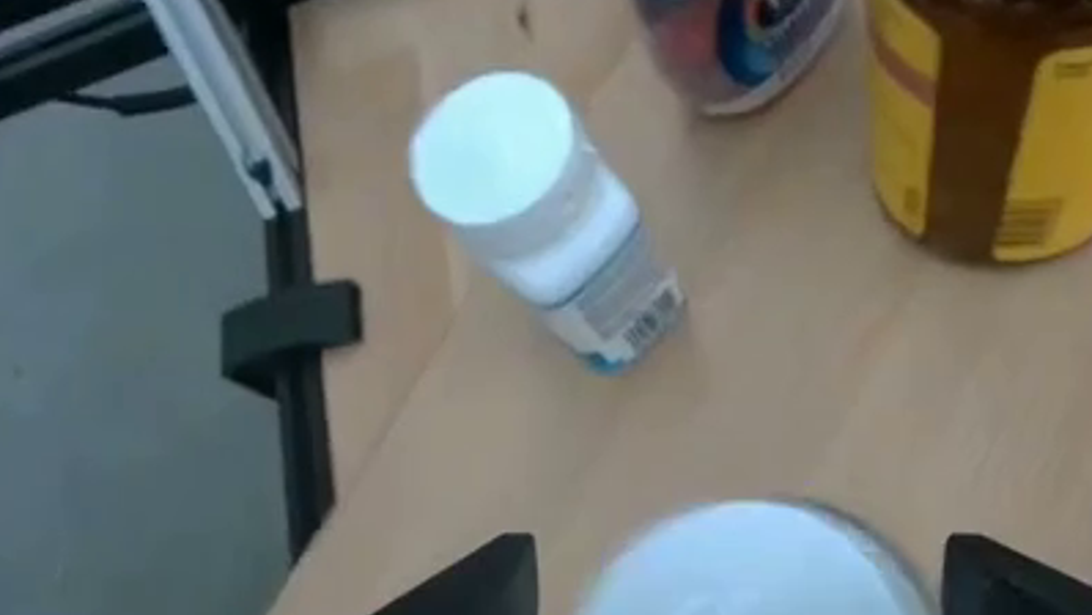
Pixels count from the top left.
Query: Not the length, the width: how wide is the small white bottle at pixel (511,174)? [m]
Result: Roughly 0.036 meters.
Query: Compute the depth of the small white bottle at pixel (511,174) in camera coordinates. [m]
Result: Roughly 0.195 meters.
